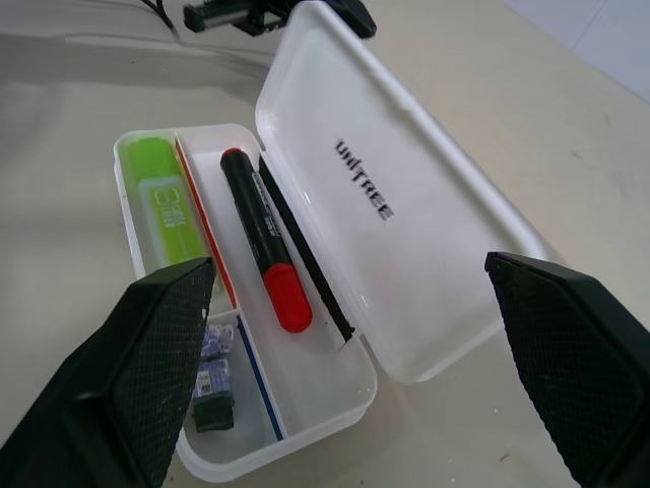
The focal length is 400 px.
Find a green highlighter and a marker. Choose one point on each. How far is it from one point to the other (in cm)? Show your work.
Green highlighter: at (177, 234), depth ≈ 20.1 cm
Marker: at (278, 271), depth ≈ 20.1 cm
Offset across the image ≈ 5.5 cm
Depth offset = 20.1 - 20.1 = 0.0 cm
Distance = sqrt(offset across the image^2 + depth offset^2) = sqrt(5.5^2 + 0.0^2) = 5.5 cm
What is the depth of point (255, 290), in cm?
21.5
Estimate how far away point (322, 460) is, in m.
0.163
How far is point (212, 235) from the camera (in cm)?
21.3
